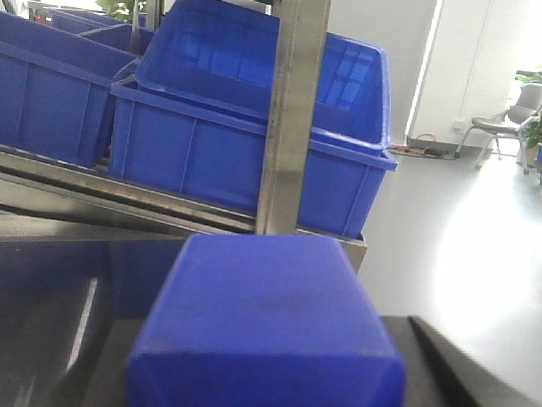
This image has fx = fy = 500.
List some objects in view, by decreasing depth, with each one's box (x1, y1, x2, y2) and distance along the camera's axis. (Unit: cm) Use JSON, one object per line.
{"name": "blue plastic bin", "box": [79, 23, 154, 55], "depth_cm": 134.7}
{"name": "blue plastic bin", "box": [109, 79, 397, 238], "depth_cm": 81.9}

